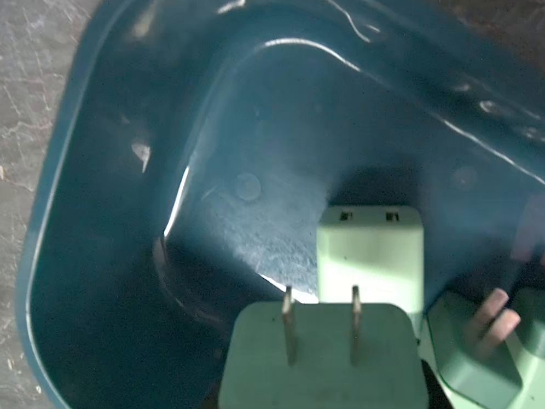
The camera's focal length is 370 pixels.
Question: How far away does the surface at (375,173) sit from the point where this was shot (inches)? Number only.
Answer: 6.1

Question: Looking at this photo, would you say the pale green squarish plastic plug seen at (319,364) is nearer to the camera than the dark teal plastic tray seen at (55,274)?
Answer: Yes

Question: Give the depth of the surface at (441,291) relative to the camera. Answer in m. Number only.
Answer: 0.162

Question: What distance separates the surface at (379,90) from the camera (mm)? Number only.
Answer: 144

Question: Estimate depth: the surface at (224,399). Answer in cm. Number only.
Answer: 7.7

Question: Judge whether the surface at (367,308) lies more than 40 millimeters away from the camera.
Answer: Yes

